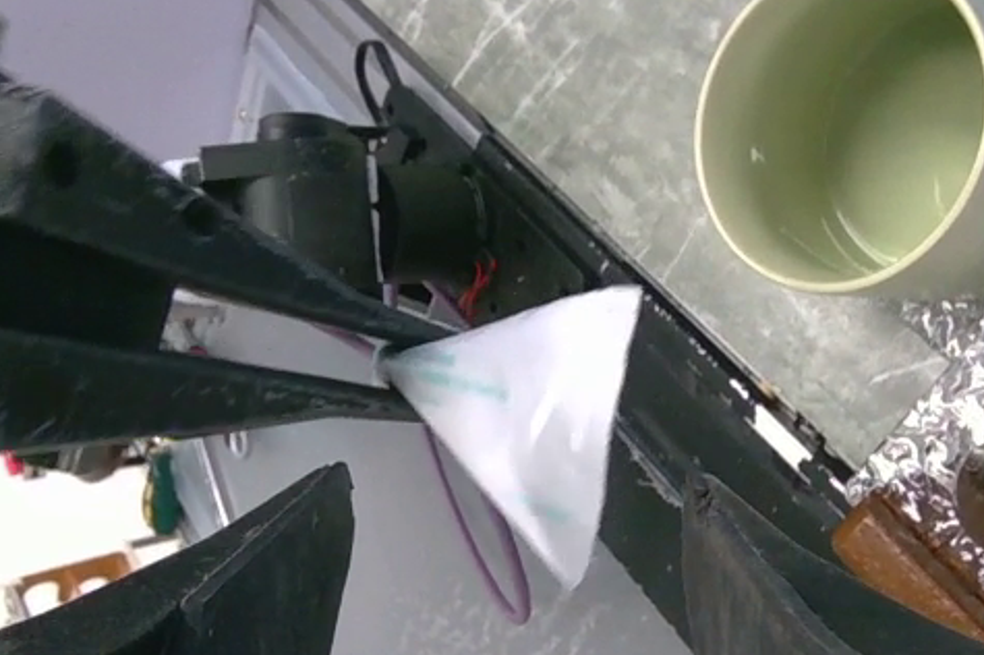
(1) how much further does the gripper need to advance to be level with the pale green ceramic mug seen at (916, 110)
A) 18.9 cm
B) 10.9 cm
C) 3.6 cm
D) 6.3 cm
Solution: A
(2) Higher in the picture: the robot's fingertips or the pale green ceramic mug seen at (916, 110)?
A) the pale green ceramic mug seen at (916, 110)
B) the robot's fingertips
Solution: A
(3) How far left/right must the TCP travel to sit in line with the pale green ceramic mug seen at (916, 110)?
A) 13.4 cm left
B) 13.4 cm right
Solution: B
